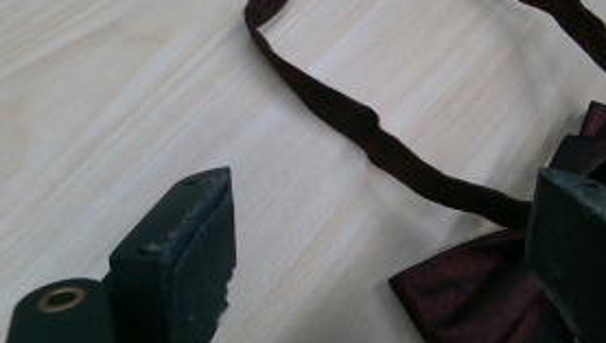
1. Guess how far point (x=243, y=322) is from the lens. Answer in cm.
13.9
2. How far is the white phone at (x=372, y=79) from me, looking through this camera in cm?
Not in view.
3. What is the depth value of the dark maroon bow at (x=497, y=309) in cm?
13.3
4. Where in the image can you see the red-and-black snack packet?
Not in frame.
